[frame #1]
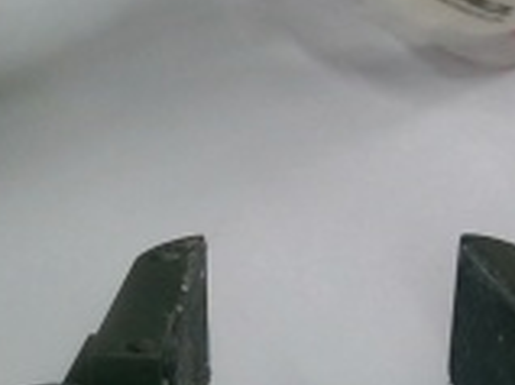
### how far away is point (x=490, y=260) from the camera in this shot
9.4 centimetres

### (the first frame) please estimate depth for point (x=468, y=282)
9.7 centimetres

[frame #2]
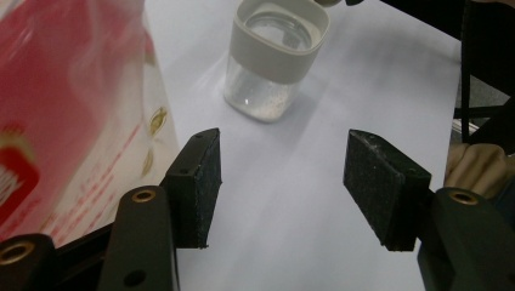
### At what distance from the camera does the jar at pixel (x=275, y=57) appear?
20.6 centimetres

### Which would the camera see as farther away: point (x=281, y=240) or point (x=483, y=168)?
point (x=483, y=168)

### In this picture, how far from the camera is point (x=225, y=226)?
23.1 centimetres

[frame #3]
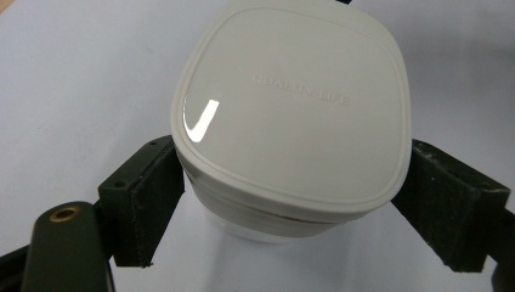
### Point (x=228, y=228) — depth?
17.8 centimetres

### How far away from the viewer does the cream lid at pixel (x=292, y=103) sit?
7.8 centimetres

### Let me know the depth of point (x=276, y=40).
8.5 centimetres

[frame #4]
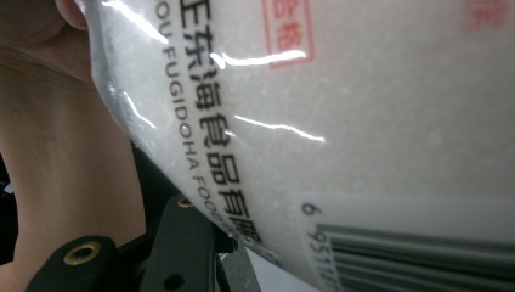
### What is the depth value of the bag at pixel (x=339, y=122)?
4.9 centimetres

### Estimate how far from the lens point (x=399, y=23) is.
4.2 centimetres

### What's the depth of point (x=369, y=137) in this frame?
4.8 centimetres

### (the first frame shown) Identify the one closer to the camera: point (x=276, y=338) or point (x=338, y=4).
point (x=276, y=338)

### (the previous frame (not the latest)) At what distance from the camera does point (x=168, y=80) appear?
22.2 centimetres

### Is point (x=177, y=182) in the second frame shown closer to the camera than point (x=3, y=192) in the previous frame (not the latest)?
yep

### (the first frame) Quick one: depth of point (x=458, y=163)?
25.7 centimetres

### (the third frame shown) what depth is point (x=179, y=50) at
23.4 centimetres

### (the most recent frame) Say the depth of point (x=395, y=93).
4.4 centimetres

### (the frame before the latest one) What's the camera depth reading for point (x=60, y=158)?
19.1 centimetres

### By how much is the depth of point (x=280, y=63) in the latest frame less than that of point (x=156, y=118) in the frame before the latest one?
15.7 centimetres

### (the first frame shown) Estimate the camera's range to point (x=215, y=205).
27.8 centimetres

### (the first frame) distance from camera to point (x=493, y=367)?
8.8 centimetres

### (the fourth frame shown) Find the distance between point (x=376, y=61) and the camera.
4.4 centimetres

